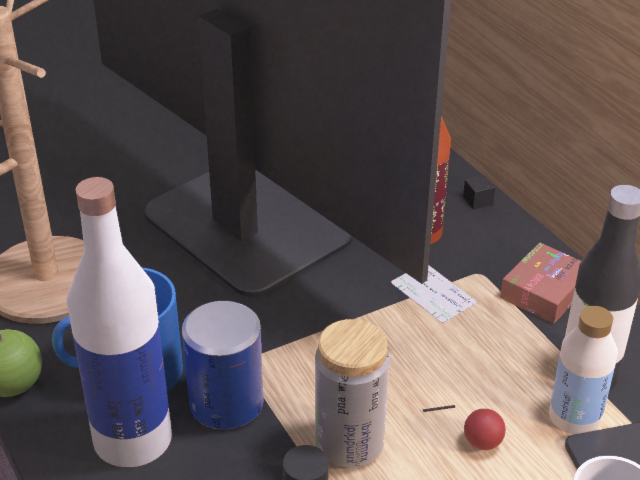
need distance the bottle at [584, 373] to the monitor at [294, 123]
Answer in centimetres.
38.8
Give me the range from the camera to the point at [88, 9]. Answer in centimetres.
177.7
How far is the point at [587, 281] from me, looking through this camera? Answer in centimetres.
106.3
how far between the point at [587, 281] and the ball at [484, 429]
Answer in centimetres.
17.0
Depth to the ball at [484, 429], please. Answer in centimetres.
105.8
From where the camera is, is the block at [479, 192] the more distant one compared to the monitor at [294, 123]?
yes
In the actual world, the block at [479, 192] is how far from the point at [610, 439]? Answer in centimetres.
38.5
